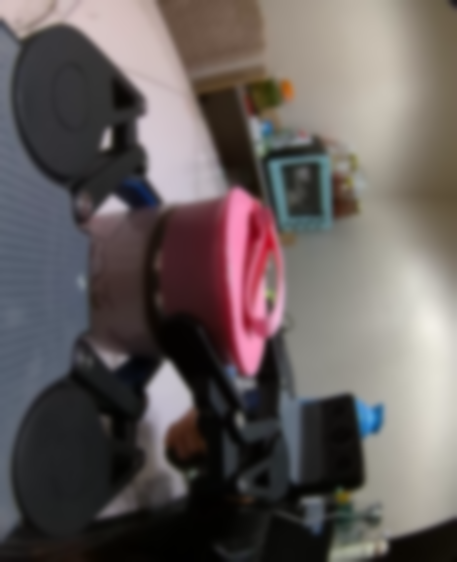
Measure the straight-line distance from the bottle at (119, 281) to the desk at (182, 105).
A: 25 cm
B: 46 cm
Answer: B
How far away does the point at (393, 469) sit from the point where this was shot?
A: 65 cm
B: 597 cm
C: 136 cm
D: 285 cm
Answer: A
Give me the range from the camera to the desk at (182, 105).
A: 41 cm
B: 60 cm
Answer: A
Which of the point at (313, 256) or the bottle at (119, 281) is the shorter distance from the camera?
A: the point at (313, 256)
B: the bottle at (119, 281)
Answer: B
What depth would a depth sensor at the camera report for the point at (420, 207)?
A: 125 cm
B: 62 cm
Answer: A
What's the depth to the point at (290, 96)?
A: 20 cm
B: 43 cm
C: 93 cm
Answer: C
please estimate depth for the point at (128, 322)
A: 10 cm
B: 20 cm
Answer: A
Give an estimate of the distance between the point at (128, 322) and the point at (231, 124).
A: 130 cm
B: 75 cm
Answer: A
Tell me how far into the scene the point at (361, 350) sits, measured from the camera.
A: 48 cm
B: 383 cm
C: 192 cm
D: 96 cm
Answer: D
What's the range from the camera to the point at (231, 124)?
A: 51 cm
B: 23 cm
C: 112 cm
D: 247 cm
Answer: C
